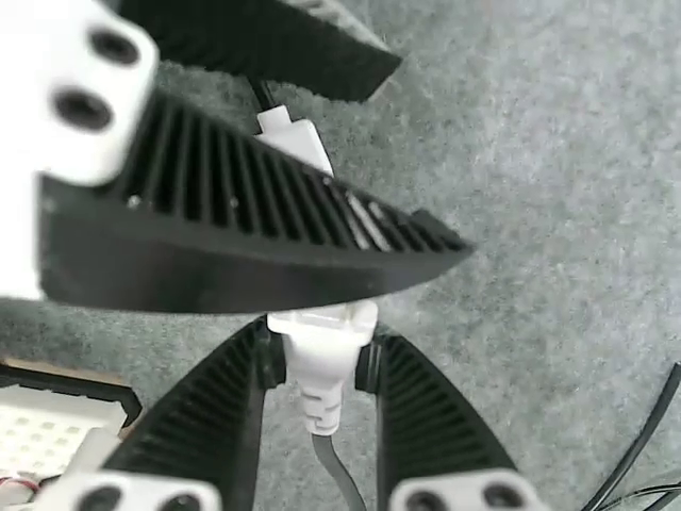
Camera-to-surface at <164, 456> range in centimetres? A rough figure will do. 8
Looking at this photo, what's the depth of the surface at <182, 126> in centimetres? A rough figure will do. 6
Tell me how far it is between the surface at <123, 154> and the surface at <164, 456>. Answer in centimetres. A rough figure will do. 5
Can you tell how much farther the camera is from the surface at <484, 404> than from the surface at <194, 491> in centimetres? A rough figure will do. 18
